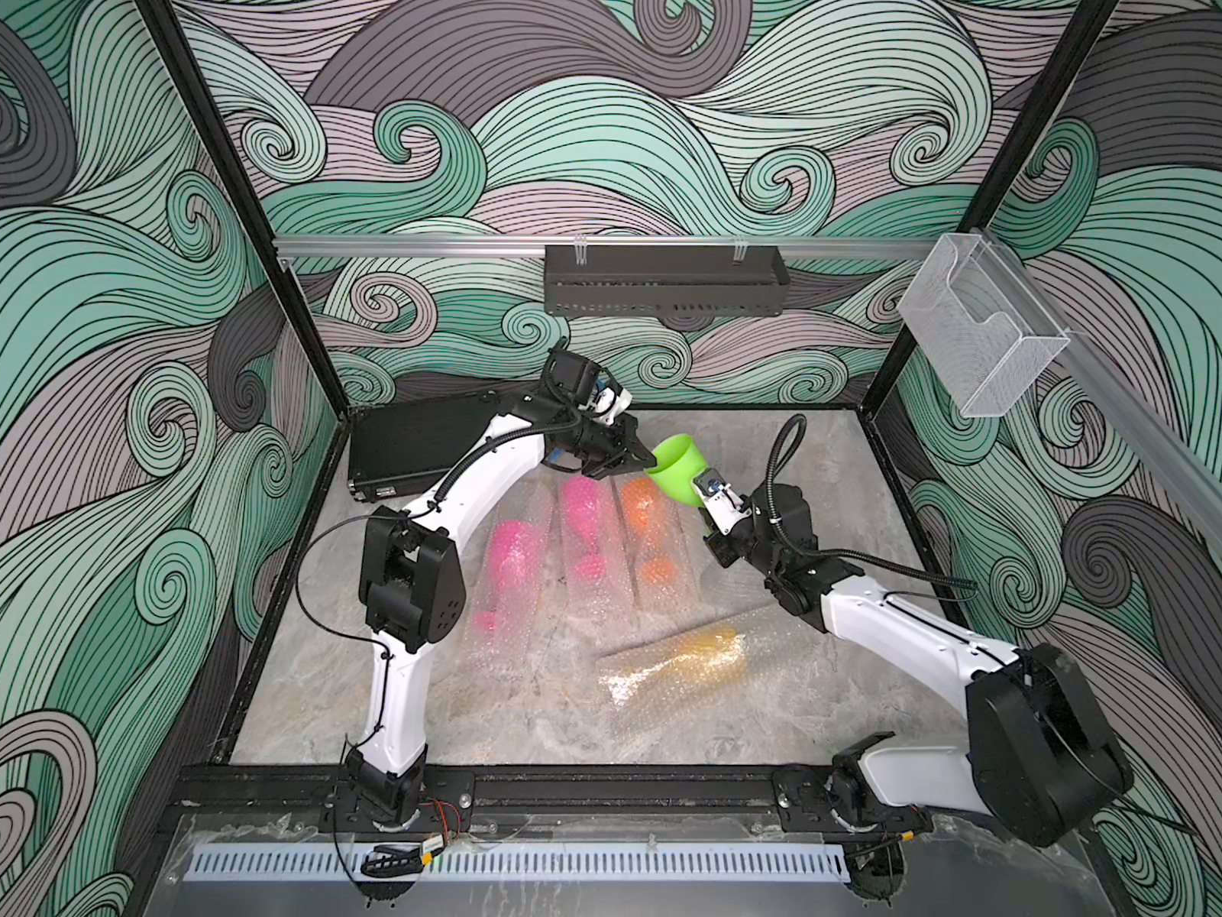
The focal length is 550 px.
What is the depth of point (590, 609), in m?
0.93
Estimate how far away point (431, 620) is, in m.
0.53
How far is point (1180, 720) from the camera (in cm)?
63.6
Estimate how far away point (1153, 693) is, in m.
0.67
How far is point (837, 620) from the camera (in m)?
0.60
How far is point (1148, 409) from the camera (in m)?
0.66
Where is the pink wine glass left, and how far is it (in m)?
(515, 545), 0.915 m
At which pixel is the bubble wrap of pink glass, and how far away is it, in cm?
(508, 622), 84.5 cm
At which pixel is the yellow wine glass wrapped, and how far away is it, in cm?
(719, 654), 79.4 cm
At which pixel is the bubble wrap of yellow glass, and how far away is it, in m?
(762, 665), 0.803 m
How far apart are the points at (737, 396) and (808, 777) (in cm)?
75.7
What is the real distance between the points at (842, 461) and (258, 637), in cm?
114.9
